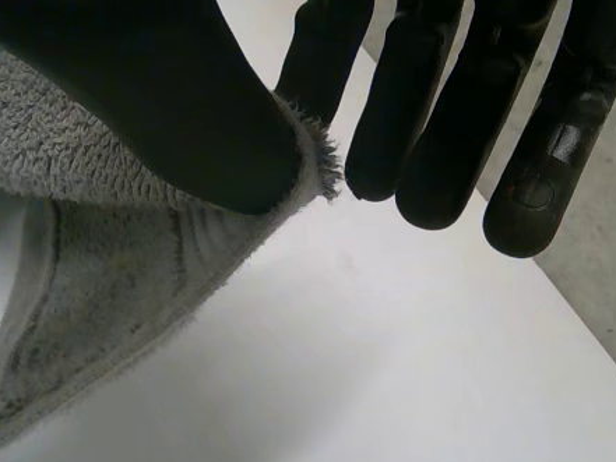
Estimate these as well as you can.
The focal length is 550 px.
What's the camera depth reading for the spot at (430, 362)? Close to 15.6 inches.
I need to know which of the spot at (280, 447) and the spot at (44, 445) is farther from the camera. Farther: the spot at (280, 447)
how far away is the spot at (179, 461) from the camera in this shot It's roughly 9.6 inches from the lens.
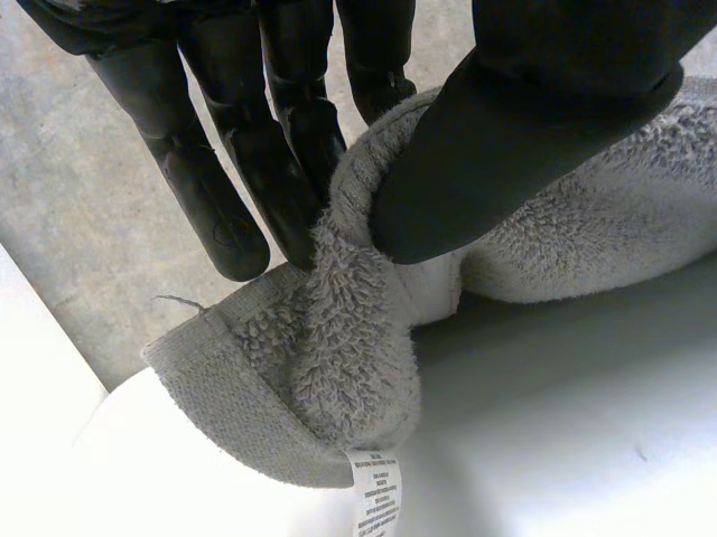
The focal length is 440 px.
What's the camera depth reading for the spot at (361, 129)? Close to 25.4 inches.
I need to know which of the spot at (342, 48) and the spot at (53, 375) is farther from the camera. Farther: the spot at (342, 48)
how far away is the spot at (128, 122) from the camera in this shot It's roughly 22.6 inches from the lens.
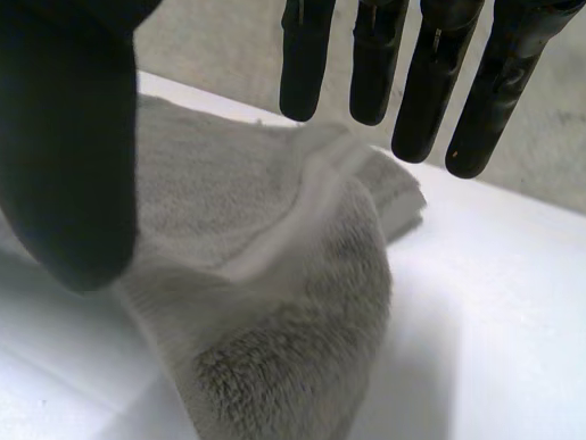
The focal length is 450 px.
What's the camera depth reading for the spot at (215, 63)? Close to 27.2 inches.
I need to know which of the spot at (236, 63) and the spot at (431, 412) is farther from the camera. Farther: the spot at (236, 63)
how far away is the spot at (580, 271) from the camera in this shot It's roughly 17.5 inches from the lens.
